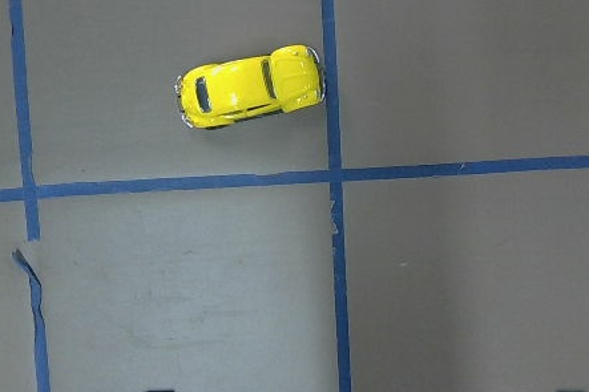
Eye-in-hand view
Query: the yellow beetle car how wide
Give it in m. Round it. Digits only.
Result: 0.04
Query: How far does the yellow beetle car extend at its longest? Give it in m. Round it. Digits only.
Result: 0.11
